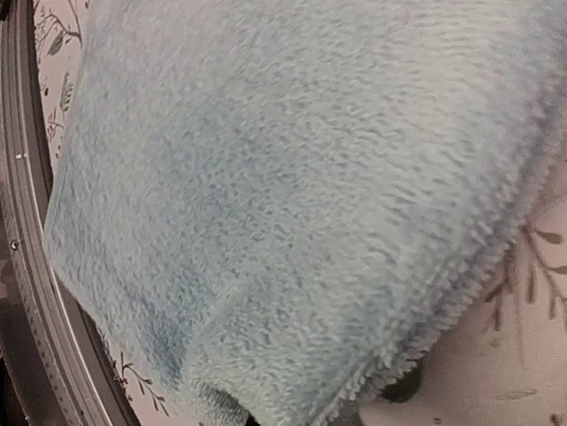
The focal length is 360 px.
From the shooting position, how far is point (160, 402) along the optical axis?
142 mm

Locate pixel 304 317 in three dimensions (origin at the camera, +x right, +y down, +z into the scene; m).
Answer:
(0.005, 0.024, 0.082)

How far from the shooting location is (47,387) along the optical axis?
0.903 ft

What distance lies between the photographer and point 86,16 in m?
0.155

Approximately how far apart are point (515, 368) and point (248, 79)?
96 mm

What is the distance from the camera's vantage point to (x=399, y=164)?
6.9 centimetres

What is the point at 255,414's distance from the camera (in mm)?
82

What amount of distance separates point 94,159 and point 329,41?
0.358ft

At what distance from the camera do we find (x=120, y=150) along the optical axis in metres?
0.127

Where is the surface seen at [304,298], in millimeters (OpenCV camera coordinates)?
(5, 20, 83)

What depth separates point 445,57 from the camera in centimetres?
6.2

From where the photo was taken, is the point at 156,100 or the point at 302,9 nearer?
the point at 302,9

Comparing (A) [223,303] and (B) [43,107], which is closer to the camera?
(A) [223,303]

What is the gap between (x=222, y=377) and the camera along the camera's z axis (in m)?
0.095

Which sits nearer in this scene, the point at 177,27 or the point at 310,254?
the point at 310,254

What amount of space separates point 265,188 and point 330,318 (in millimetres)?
36

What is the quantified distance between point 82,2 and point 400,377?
230mm

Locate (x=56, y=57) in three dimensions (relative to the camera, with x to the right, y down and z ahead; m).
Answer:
(-0.145, -0.102, 0.184)

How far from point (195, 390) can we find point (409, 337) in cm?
7.1

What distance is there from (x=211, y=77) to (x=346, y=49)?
4.3 centimetres

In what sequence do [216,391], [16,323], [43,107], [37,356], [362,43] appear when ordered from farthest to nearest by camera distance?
[16,323] > [37,356] > [43,107] > [216,391] > [362,43]

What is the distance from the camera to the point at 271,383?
0.277 ft

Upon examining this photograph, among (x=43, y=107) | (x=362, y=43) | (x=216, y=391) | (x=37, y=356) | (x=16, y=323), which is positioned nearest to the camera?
(x=362, y=43)
